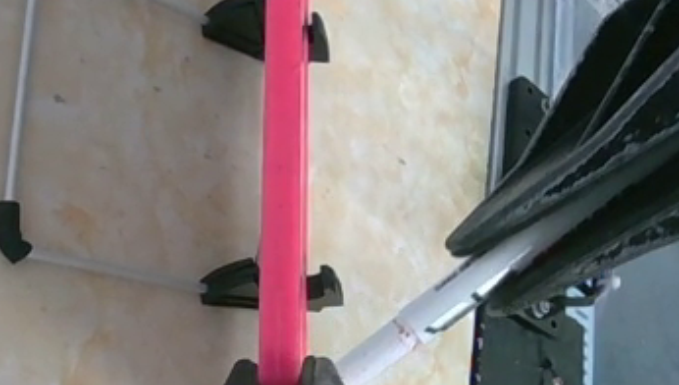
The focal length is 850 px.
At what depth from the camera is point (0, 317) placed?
1.091 ft

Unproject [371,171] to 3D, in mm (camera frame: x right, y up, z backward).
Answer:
(19, 12, -527)

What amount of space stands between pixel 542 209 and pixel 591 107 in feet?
0.13

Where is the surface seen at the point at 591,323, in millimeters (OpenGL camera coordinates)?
(191, -100, -651)

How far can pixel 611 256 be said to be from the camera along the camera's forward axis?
0.18m

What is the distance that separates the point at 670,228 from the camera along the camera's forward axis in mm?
177

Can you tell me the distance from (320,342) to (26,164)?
18.1cm

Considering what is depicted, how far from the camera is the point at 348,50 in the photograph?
1.790ft

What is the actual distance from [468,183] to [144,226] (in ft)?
0.88

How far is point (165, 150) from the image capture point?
0.42m

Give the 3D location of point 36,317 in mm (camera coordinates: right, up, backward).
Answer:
(-127, -52, -343)

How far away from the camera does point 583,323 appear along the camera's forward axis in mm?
644

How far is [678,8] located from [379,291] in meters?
0.32

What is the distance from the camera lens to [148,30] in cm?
43.6

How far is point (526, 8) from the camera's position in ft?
2.39

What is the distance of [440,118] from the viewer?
1.954 feet
